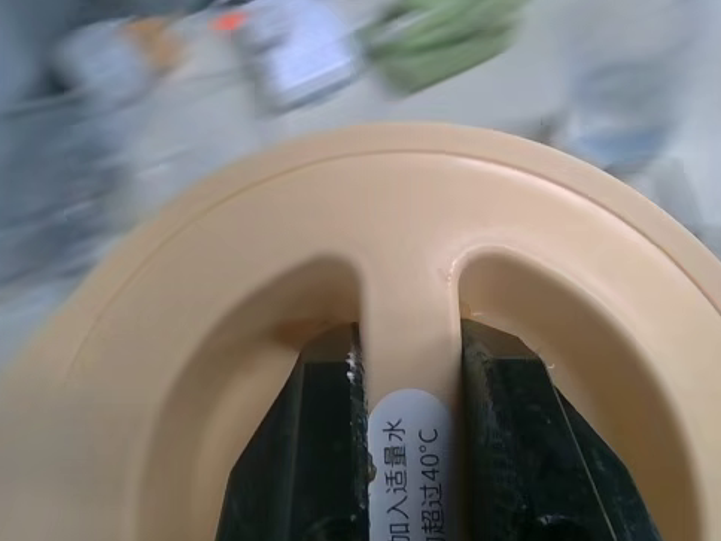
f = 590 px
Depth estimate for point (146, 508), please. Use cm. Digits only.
8.6
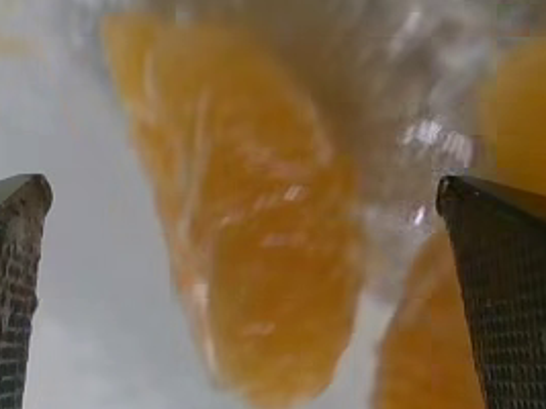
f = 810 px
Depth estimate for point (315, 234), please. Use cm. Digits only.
11.5
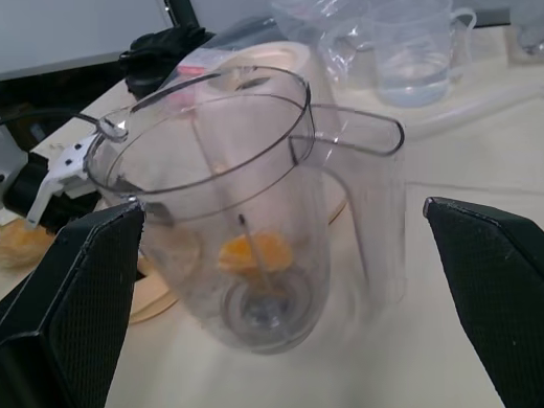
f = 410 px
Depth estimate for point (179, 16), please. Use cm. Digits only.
110.5
